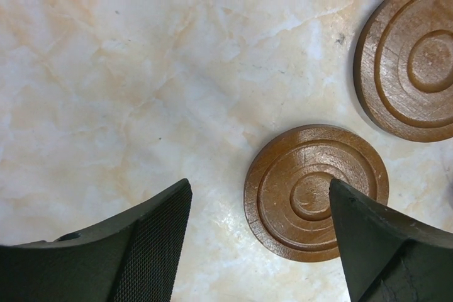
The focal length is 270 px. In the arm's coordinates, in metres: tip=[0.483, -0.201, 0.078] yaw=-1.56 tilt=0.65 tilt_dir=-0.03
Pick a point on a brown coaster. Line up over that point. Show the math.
Brown coaster: pixel (317, 153)
Where the gripper would land: (258, 164)
Offset right in the picture ≈ 0.042 m
Offset up in the picture ≈ 0.008 m
Picture right, in the arm's axes = (cos(yaw), sin(yaw)) = (cos(-1.56), sin(-1.56)) = (0.011, -1.000)
Picture up, in the arm's axes = (-sin(yaw), cos(yaw)) = (1.000, 0.011)
Move = offset right × picture right + offset up × picture up = 0.042 × (0.011, -1.000) + 0.008 × (1.000, 0.011) = (0.008, -0.042) m
New position = tip + move = (0.483, -0.201) + (0.008, -0.042) = (0.491, -0.243) m
Distance to move = √(0.008² + (-0.042)²) = 0.043 m
Lined up before moving (within 0.02 m)? 0.043 ≥ 0.02, so no
